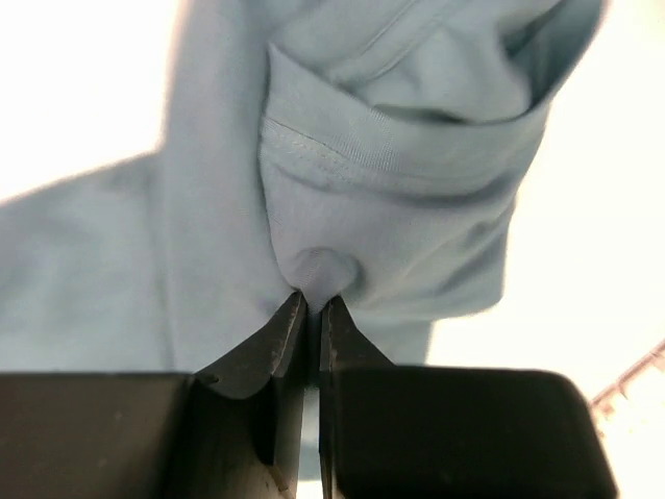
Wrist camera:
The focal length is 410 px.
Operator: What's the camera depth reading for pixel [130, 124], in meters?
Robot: Around 0.20 metres.
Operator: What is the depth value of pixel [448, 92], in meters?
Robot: Estimated at 0.17 metres.
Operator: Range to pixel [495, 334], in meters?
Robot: About 0.26 metres.
